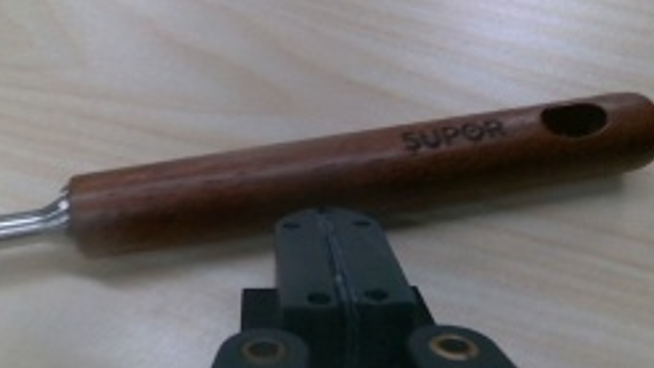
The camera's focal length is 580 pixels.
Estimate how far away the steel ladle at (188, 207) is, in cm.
11.3
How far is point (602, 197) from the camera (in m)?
0.131
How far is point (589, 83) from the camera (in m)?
0.149
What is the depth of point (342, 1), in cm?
16.2
